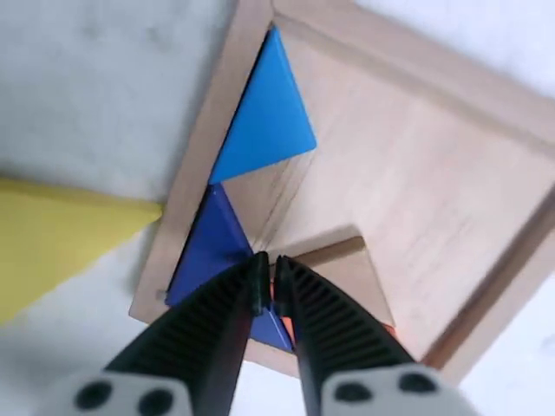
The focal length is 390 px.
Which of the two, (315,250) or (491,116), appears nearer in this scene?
(491,116)

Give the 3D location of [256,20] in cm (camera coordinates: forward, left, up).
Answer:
(10.3, 0.8, 5.0)

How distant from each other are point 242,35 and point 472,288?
11.3 centimetres

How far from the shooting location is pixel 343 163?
124 millimetres

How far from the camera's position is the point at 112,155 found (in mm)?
125

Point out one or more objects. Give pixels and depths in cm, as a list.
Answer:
- tray [451, 113]: 11.4 cm

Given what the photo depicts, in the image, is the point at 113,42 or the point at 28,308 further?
the point at 28,308

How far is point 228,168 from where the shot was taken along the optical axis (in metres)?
0.117

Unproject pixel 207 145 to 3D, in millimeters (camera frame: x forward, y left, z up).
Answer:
(115, 24, 19)

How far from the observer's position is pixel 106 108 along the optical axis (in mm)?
119

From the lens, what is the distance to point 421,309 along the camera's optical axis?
0.475 feet

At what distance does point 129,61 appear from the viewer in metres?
0.114

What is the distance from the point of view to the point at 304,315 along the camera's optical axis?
0.099 metres

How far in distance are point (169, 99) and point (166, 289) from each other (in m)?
0.064

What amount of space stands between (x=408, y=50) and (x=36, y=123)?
113mm

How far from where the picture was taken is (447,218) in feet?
0.433

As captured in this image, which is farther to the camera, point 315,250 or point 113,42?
point 315,250

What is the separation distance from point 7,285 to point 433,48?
0.154 meters
